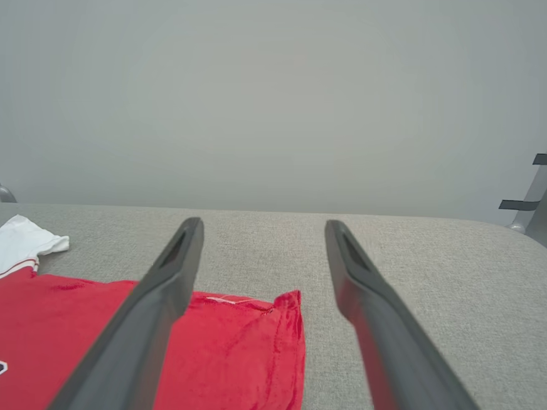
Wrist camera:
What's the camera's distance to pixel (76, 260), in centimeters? 33.3 cm
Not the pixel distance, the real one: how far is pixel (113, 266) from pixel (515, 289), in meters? 0.415 m
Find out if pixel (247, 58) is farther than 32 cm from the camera yes
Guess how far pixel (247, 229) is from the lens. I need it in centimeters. 39.7 cm
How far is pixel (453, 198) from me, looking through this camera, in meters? 0.591 m
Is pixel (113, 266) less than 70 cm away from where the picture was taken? yes
